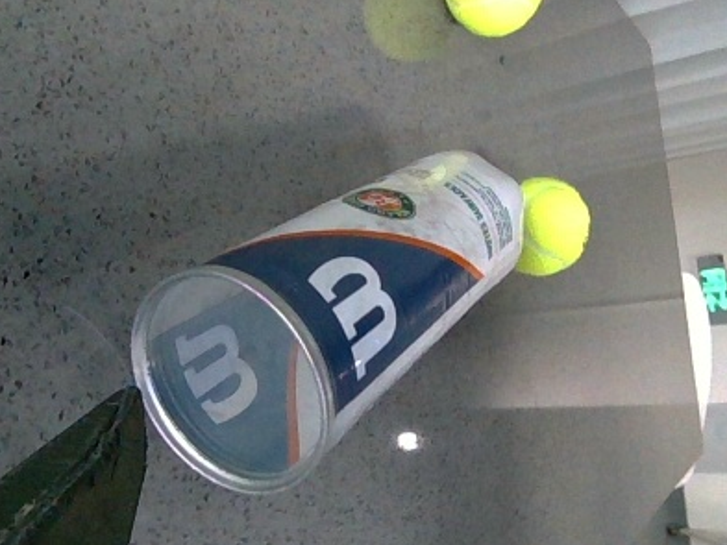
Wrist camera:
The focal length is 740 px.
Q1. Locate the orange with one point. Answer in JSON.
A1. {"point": null}

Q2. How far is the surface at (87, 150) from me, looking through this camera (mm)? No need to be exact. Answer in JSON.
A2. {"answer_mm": 238}

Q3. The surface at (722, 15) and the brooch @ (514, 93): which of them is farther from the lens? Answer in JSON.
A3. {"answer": null}

